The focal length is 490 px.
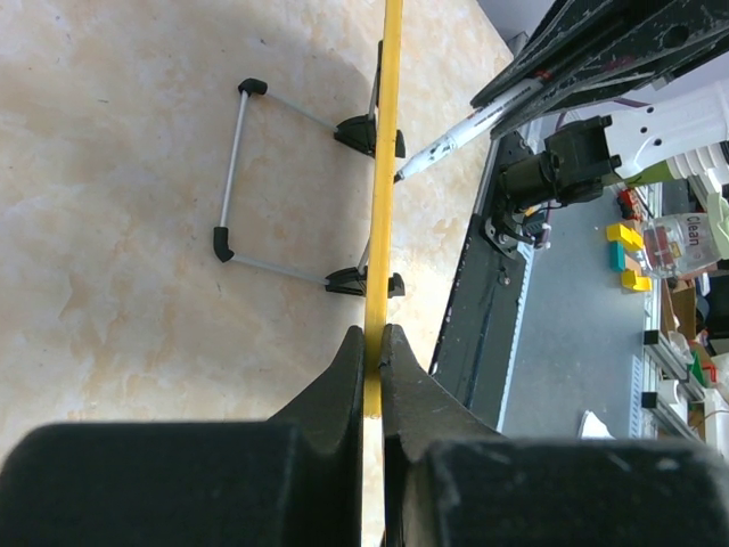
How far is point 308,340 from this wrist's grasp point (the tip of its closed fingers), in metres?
0.262

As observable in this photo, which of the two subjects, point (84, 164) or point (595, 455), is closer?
point (595, 455)

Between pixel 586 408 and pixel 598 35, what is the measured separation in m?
0.622

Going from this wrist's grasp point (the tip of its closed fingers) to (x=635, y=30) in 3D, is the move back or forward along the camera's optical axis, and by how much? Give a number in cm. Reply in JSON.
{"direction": "forward", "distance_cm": 3.9}

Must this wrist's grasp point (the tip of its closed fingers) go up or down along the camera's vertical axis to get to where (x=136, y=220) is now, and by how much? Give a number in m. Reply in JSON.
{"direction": "up", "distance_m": 0.054}

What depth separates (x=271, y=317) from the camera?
0.385 meters

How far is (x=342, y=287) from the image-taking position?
43.2 centimetres

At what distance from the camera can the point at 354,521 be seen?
0.057 meters

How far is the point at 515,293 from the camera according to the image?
2.051 ft

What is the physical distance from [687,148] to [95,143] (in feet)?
1.745

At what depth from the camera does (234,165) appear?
1.258ft

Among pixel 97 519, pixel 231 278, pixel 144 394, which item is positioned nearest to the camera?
pixel 97 519

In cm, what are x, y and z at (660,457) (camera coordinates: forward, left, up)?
(3.2, -1.9, -1.2)

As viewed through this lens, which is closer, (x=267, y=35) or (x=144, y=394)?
(x=144, y=394)

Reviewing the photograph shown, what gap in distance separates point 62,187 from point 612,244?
0.854m

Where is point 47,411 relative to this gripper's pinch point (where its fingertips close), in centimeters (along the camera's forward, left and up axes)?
(12.8, 18.1, -5.8)

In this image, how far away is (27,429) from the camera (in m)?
0.270

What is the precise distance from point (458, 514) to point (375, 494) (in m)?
0.053

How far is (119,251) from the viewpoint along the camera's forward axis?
318mm

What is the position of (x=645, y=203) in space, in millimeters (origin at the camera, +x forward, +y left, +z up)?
(1033, -601, 150)

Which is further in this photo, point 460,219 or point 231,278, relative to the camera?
point 460,219

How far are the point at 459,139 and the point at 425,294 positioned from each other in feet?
0.993

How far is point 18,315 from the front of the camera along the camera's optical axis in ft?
0.907

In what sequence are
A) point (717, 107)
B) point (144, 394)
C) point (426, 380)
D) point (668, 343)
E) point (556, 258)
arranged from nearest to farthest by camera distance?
point (426, 380) < point (144, 394) < point (717, 107) < point (556, 258) < point (668, 343)

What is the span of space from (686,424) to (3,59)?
110.1cm

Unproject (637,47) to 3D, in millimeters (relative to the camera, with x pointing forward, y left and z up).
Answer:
(191, -108, 90)

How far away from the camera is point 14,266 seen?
27.9 cm
